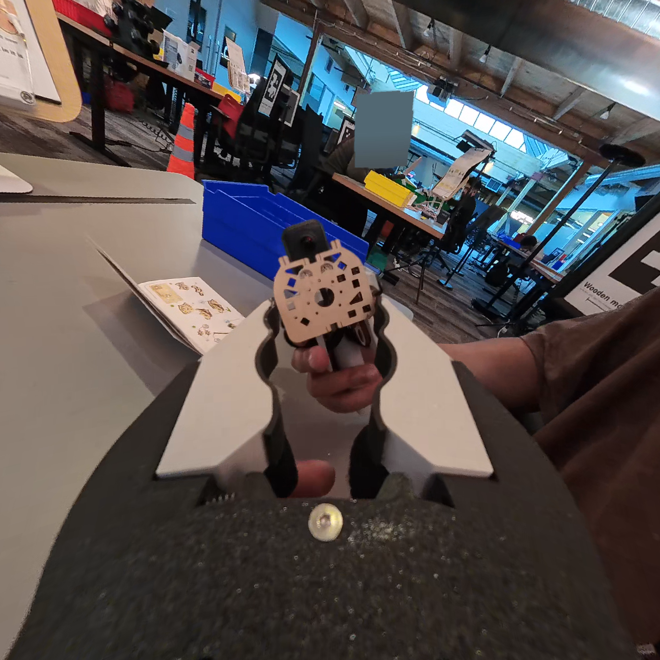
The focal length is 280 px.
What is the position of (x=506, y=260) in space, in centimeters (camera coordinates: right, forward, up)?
(303.1, 476.4, 119.8)

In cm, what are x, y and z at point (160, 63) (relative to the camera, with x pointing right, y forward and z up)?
(-127.9, 208.8, 201.3)

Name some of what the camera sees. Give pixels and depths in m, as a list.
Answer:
- poster [614, 285]: 0.458 m
- grey table [89, 321]: 0.286 m
- pierced plate [318, 285]: 0.131 m

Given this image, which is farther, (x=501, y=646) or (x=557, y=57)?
(x=557, y=57)

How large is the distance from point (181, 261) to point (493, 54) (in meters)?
6.899

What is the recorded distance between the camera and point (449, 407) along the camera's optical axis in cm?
7.7

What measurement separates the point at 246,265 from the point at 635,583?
0.569 m

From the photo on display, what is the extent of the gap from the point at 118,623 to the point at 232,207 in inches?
20.45

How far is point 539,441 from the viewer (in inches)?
11.42

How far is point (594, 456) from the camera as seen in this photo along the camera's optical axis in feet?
0.793

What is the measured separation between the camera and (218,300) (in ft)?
1.312

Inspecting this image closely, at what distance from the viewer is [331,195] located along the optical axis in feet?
6.681

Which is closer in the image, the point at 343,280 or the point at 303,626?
the point at 303,626

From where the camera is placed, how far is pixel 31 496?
0.171 metres

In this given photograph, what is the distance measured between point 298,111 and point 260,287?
364.0cm

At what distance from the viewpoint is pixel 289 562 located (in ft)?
0.147

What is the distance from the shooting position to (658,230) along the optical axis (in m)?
0.428

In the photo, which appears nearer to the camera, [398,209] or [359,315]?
[359,315]
